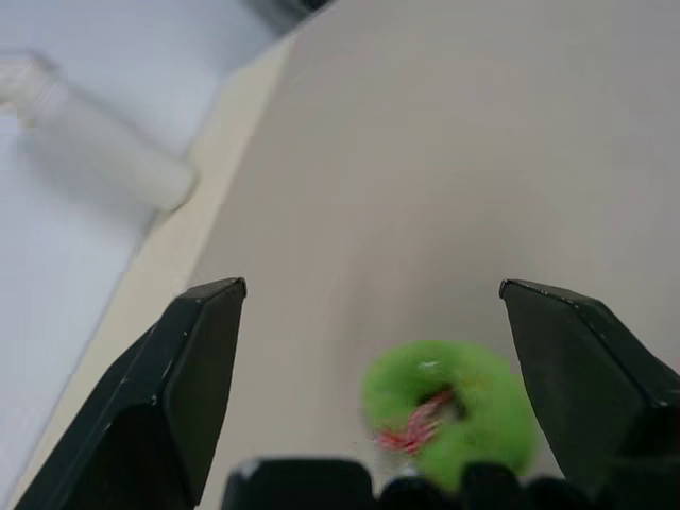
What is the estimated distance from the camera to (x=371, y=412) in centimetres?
18.1

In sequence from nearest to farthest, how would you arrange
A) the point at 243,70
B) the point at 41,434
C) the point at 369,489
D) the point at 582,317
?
the point at 369,489, the point at 582,317, the point at 41,434, the point at 243,70

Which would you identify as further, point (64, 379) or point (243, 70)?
point (243, 70)

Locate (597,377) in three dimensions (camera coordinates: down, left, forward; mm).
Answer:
(20, -42, 67)

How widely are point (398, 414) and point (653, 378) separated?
0.124 m

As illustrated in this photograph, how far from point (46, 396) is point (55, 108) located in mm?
345

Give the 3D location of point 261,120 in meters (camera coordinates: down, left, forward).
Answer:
(-0.180, 0.102, 0.549)

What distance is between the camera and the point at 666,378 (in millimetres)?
62

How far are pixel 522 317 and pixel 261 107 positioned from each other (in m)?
0.552

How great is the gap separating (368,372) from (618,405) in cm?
15.7

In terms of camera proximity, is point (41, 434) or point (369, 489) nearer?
point (369, 489)

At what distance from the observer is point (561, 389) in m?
0.076

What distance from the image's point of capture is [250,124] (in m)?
0.575

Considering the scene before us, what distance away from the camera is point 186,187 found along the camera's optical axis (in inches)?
21.83

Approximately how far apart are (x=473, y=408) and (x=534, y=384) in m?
0.076

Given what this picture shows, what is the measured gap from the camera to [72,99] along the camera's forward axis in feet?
1.451

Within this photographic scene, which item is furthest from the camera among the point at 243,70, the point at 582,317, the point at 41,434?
the point at 243,70

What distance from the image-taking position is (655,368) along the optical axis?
6.4cm

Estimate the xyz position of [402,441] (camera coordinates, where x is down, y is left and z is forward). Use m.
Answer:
(0.075, -0.025, 0.169)

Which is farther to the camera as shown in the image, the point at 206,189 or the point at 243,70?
the point at 243,70

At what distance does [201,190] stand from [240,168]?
88mm

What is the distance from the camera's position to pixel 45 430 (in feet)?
1.661

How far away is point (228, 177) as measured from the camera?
1.711 ft
